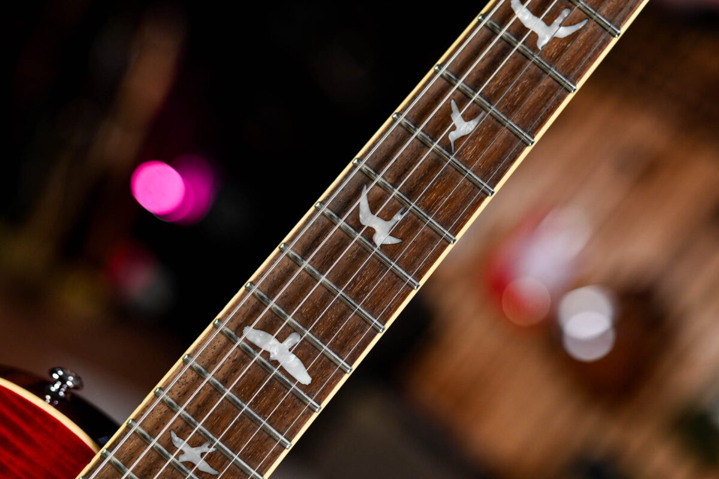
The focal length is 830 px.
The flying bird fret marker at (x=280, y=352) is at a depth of 31 cm.
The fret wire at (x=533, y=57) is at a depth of 32 cm.
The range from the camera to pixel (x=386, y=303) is 31 cm.
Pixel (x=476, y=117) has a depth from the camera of 32 cm.
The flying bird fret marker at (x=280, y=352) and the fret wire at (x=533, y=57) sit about 15 cm from each other.
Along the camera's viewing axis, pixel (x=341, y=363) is 31 cm out.
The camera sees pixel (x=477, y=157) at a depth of 32 cm.
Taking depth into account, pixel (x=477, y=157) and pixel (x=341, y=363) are 9 cm apart.
